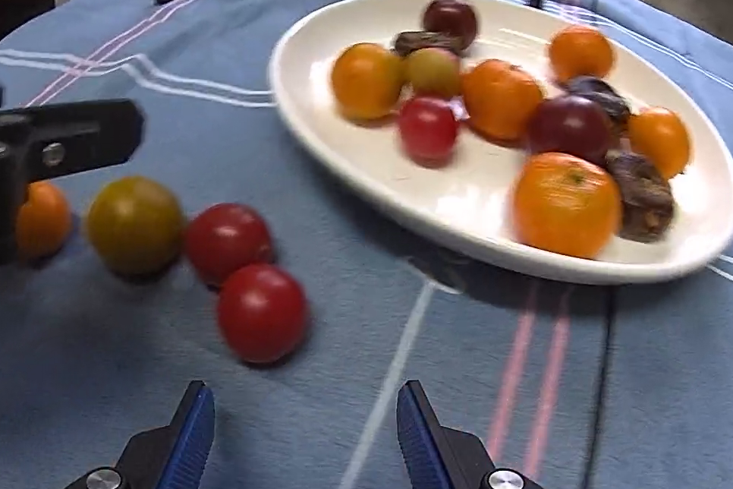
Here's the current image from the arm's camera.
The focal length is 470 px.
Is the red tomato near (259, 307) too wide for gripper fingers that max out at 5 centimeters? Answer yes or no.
No.

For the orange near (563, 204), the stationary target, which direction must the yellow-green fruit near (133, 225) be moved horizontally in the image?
right

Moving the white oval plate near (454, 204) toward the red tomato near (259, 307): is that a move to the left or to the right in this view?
left

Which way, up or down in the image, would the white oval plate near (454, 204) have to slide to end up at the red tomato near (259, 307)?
down

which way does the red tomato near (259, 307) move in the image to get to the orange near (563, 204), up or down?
up

